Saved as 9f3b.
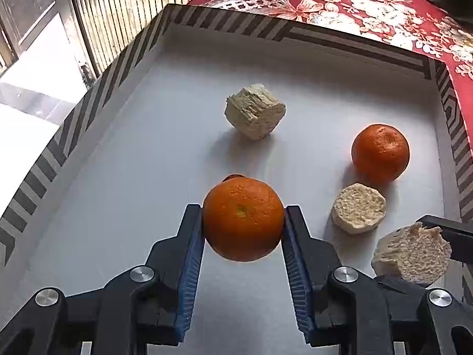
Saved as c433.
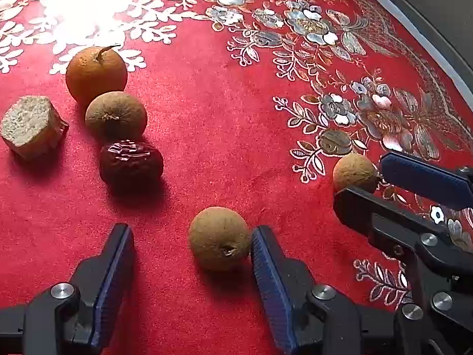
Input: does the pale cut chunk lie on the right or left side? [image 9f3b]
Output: right
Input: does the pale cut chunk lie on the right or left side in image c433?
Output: left
